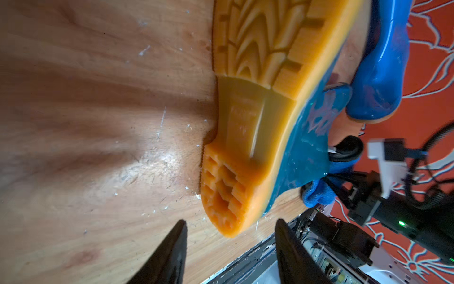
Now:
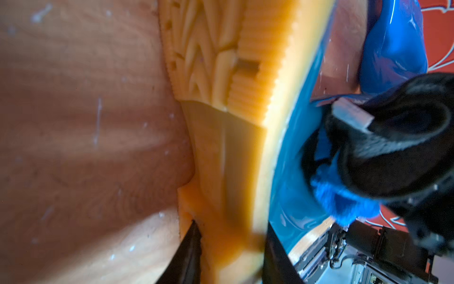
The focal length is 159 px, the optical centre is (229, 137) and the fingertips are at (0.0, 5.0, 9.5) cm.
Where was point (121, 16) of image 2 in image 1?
[187, 51]
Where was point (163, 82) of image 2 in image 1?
[205, 96]
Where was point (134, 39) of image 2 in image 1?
[192, 67]
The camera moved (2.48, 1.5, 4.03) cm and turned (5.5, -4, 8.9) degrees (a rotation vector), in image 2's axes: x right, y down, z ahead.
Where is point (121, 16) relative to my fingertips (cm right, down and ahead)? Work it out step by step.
In image 1: (187, 51)
Lens distortion: small
Corrected for the turn = (187, 51) rotated by (-5.5, 4, -8.9) degrees = (189, 77)
Shift in x = 189 − 121 = 68 px
Pixels from centre = 189 − 229 = -40 px
Depth = (focal length × move right − pixels from centre × move ahead) / shift = (159 × 2.48 − (-40) × 4.03) / 68 = (394.32 − (-161.2)) / 68 = 555.52 / 68 = 8.2 cm
Right of the camera ≈ -5.6 cm
Down from the camera ≈ -5.8 cm
Offset = (right, down, depth) − fingertips = (-5.6, -5.8, 8.2) − (0.0, 5.0, 9.5) = (-5.6, -10.8, -1.3) cm
Between the fingers? no
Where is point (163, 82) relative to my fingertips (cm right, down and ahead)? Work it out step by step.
In image 1: (205, 96)
Lens distortion: small
Corrected for the turn = (205, 96) rotated by (-5.5, 4, -8.9) degrees = (212, 115)
Shift in x = 212 − 163 = 49 px
Pixels from centre = 212 − 229 = -17 px
Depth = (focal length × move right − pixels from centre × move ahead) / shift = (159 × 2.48 − (-17) × 4.03) / 49 = (394.32 − (-68.51)) / 49 = 462.83 / 49 = 9.4 cm
Right of the camera ≈ -3.9 cm
Down from the camera ≈ -3.1 cm
Offset = (right, down, depth) − fingertips = (-3.9, -3.1, 9.4) − (0.0, 5.0, 9.5) = (-3.9, -8.1, -0.1) cm
Between the fingers? no
